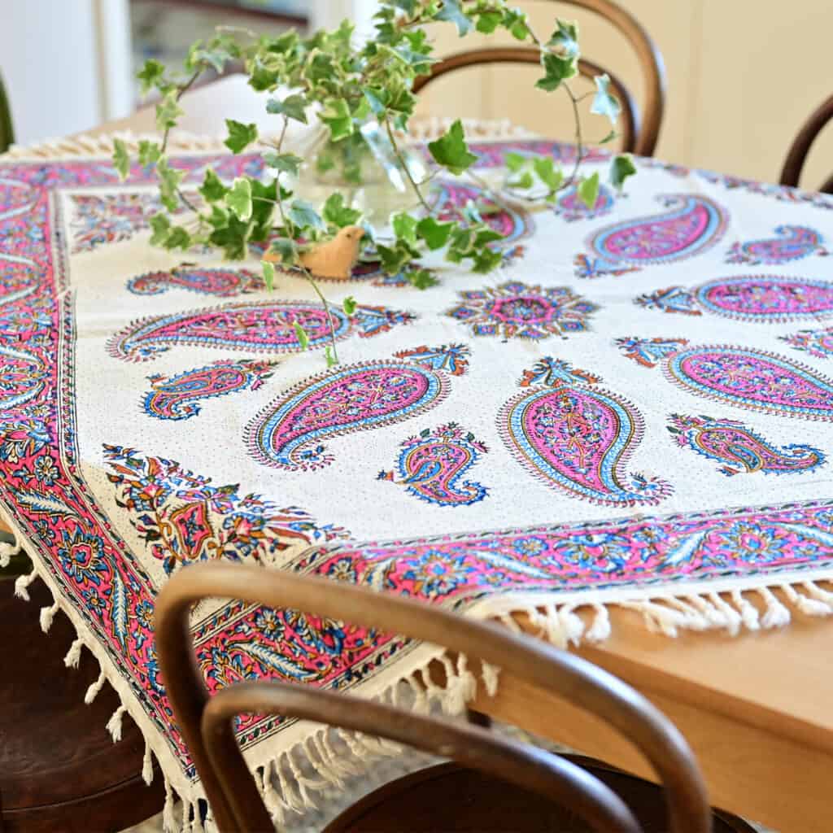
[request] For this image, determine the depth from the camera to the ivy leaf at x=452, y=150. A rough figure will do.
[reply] 6ft.
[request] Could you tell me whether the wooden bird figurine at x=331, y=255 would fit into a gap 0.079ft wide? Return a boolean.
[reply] False
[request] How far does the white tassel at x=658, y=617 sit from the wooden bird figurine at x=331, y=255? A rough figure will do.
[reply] 2ft.
